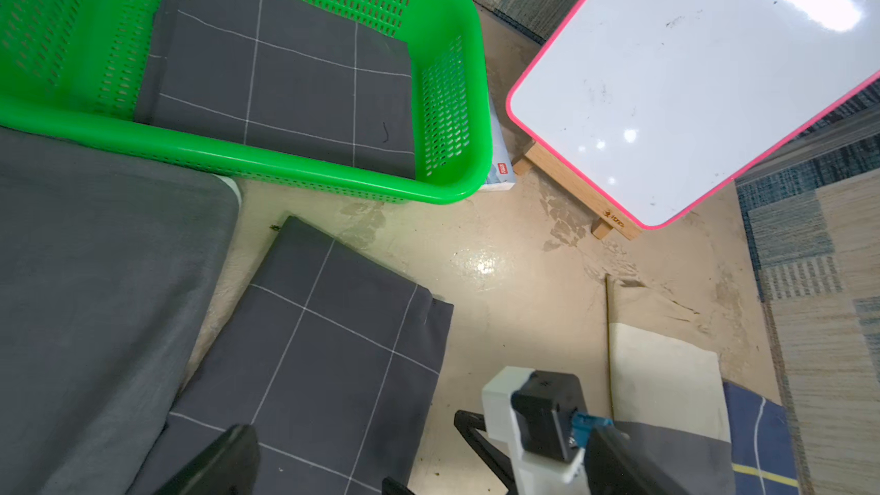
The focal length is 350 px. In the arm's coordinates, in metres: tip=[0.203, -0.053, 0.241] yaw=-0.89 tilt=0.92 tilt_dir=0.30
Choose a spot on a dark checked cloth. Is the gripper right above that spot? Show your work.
Dark checked cloth: pixel (267, 73)
Where the gripper would land: (308, 406)
Gap right in the picture: about -0.071 m
Gap up in the picture: about 0.271 m
Picture right, in the arm's axes = (cos(yaw), sin(yaw)) = (cos(-0.89), sin(-0.89)) = (0.629, -0.777)
Picture up, in the arm's axes = (-sin(yaw), cos(yaw)) = (0.777, 0.629)
Move = gap right * picture right + gap up * picture up = -0.071 * (0.629, -0.777) + 0.271 * (0.777, 0.629) = (0.166, 0.226) m
New position = tip + move = (0.203, -0.053) + (0.166, 0.226) = (0.369, 0.173) m
Length of the move = sqrt(0.166^2 + 0.226^2) = 0.280 m
Lined up (within 0.02 m)? 0.280 >= 0.02, so no
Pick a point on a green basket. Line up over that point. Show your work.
Green basket: pixel (50, 11)
Where the gripper would land: (308, 406)
Gap right in the picture: about -0.218 m
Gap up in the picture: about 0.257 m
Picture right, in the arm's axes = (cos(yaw), sin(yaw)) = (cos(-0.89), sin(-0.89)) = (0.629, -0.777)
Picture up, in the arm's axes = (-sin(yaw), cos(yaw)) = (0.777, 0.629)
Move = gap right * picture right + gap up * picture up = -0.218 * (0.629, -0.777) + 0.257 * (0.777, 0.629) = (0.063, 0.331) m
New position = tip + move = (0.203, -0.053) + (0.063, 0.331) = (0.266, 0.278) m
Length of the move = sqrt(0.063^2 + 0.331^2) = 0.337 m
Lined up to begin with (within 0.02 m)? 0.337 >= 0.02, so no
